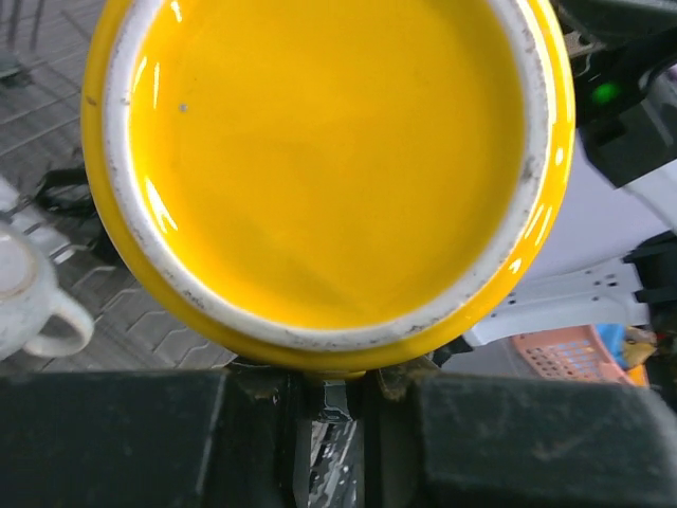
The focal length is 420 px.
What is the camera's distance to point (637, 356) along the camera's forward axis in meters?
0.969

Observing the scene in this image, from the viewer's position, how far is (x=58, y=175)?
0.304 metres

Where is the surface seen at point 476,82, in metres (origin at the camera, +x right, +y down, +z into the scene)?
(0.022, -0.028, 0.065)

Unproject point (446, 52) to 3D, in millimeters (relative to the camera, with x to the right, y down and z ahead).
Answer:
(17, -33, 66)

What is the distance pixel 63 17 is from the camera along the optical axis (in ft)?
1.555

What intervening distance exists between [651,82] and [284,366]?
276 mm

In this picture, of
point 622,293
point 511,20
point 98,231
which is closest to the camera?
point 511,20

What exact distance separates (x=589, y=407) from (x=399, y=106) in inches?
1.99

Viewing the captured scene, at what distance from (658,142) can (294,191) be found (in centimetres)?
27.7

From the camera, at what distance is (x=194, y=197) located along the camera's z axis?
0.226 feet

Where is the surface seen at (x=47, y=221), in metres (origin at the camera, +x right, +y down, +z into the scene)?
(-0.252, -0.029, 0.353)

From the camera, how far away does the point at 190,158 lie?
2.68 inches

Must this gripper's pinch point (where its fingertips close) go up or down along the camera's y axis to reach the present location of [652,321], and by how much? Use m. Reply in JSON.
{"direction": "down", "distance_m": 0.051}

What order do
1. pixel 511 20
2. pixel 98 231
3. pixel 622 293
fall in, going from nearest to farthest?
1. pixel 511 20
2. pixel 98 231
3. pixel 622 293

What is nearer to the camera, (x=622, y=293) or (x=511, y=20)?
(x=511, y=20)

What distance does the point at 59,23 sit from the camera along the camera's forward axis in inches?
18.42

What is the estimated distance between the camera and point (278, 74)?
0.066m

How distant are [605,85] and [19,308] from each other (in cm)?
37.8

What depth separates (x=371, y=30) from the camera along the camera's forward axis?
0.066m

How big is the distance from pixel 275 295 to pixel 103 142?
0.035 m

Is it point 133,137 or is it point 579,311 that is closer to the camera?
point 133,137

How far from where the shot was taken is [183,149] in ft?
0.222

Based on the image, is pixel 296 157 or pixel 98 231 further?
pixel 98 231

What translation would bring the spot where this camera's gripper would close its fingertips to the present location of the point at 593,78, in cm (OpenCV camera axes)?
(16.0, -12.6, 10.4)

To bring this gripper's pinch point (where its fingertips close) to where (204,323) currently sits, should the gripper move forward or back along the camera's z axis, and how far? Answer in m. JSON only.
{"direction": "back", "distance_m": 0.080}

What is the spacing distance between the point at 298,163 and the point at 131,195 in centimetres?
2.6

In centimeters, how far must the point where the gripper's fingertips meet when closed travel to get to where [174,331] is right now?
30.3
